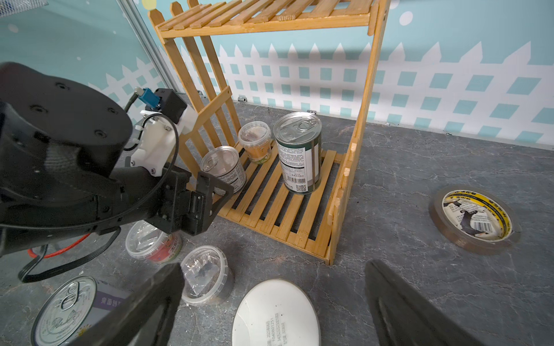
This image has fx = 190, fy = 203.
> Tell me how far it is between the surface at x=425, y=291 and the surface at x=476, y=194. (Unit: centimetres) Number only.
18.0
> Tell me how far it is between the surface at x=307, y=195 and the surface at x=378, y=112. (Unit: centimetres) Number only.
31.3
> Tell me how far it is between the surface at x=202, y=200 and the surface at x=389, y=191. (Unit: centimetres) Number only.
33.4
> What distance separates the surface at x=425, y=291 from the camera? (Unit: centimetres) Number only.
26.4
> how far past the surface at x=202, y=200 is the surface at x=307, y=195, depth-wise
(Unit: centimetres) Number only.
15.2
